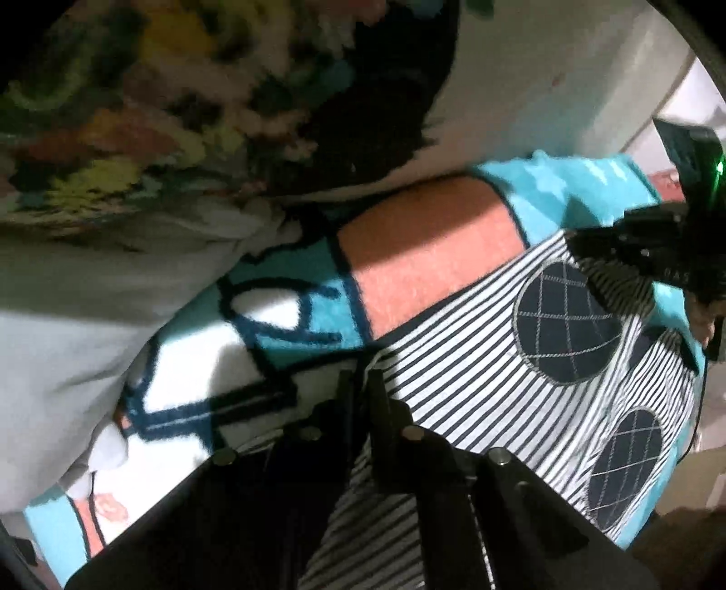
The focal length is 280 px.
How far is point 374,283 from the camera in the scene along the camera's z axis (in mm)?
160

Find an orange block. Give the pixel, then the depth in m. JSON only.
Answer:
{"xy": [422, 254], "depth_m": 0.170}

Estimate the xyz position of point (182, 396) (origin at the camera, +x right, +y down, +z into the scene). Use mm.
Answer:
(-100, 52, 127)

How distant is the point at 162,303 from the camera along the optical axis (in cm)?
12.3

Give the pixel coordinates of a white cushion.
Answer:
(68, 295)

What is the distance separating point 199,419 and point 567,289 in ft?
0.85

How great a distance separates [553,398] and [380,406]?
120 mm

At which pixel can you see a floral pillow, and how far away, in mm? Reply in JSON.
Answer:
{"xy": [181, 100], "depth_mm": 44}

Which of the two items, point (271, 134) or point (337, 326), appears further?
point (337, 326)

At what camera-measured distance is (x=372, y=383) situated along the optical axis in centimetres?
11.2

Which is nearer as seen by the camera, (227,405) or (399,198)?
(227,405)

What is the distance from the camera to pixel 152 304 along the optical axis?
0.382ft

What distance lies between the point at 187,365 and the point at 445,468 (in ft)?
0.46

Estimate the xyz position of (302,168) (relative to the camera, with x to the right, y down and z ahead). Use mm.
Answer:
(-24, -55, 102)

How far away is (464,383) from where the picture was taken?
0.14m

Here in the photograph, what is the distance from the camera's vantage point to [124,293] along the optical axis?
9.6cm

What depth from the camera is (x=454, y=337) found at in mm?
151

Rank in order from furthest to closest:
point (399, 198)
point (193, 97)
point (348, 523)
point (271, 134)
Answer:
point (399, 198), point (348, 523), point (271, 134), point (193, 97)

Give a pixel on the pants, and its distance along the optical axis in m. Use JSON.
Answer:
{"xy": [476, 363], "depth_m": 0.145}

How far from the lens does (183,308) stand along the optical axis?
5.63 inches

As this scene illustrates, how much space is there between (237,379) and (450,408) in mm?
114
